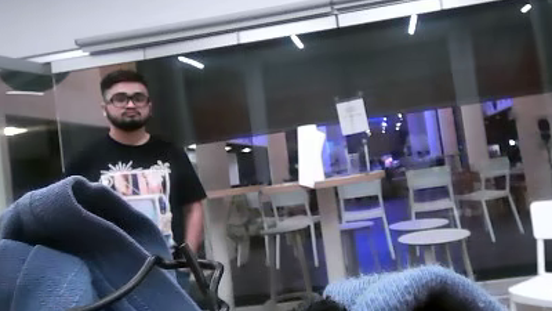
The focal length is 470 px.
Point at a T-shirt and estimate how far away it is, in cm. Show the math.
Position in the image: (153, 174)
Edges: (95, 142), (189, 203)
Apparent size = sqrt((189 - 95)^2 + (203 - 142)^2) = 112 px
Actual size: about 37.6 cm
Distance = focal length * actual size / apparent size = 470 * 37.6 / 112 = 157.8 cm
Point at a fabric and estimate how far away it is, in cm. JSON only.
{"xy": [73, 242], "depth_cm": 17.9}
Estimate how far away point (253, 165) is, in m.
3.253
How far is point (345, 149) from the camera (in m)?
3.180
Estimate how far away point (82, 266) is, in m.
0.176
